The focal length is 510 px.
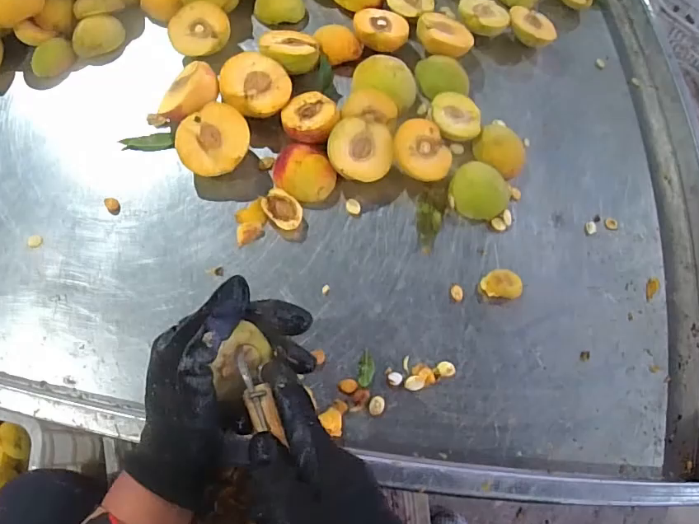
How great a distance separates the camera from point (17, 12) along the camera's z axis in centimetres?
46.8

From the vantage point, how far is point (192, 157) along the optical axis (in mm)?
451

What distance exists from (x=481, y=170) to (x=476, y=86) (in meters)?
0.139

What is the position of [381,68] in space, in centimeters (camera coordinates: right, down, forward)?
(4.2, -19.9, 49.8)

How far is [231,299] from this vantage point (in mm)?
293

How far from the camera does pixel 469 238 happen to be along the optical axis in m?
0.483

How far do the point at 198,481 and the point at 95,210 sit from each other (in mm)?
306

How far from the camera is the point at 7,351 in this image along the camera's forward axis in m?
0.399

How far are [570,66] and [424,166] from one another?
31.3 cm

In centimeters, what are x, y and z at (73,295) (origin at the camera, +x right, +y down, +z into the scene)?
(-25.7, 2.8, 42.5)

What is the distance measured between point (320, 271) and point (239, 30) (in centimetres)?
31.9

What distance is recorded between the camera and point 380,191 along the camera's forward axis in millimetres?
490

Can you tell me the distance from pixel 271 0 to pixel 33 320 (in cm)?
45.0

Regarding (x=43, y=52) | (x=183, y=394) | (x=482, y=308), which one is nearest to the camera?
(x=183, y=394)

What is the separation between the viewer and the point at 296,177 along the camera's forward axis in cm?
46.3

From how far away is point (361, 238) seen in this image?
18.62 inches

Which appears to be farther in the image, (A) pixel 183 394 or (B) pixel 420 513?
(B) pixel 420 513

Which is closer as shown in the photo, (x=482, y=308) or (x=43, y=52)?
(x=482, y=308)

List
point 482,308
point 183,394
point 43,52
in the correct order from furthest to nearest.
point 43,52
point 482,308
point 183,394

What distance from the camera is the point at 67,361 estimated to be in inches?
15.82

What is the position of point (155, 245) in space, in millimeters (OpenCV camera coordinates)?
(-180, -17, 450)

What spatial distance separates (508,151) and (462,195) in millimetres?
78
